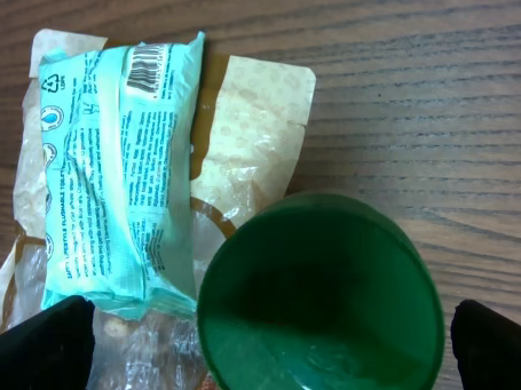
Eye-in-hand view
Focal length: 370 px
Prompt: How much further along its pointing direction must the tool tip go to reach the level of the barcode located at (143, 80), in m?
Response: In the pointing direction, the distance still to close between the jaws and the barcode located at (143, 80) is 0.090m.

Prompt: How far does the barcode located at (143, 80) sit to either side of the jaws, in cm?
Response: Measured left/right from the fingertips, the barcode located at (143, 80) sits 6.0cm to the left.

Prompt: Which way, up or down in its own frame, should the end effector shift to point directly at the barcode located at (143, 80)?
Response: For pointing at the barcode located at (143, 80), the required vertical shift in the tool frame is up.

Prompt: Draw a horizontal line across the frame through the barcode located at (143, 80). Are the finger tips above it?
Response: No.

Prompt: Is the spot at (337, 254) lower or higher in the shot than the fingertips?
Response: The spot at (337, 254) is higher in the shot.

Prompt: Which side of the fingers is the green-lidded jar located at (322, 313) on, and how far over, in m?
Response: Laterally, the green-lidded jar located at (322, 313) lies away from the gripper tips by 0.011m to the right.

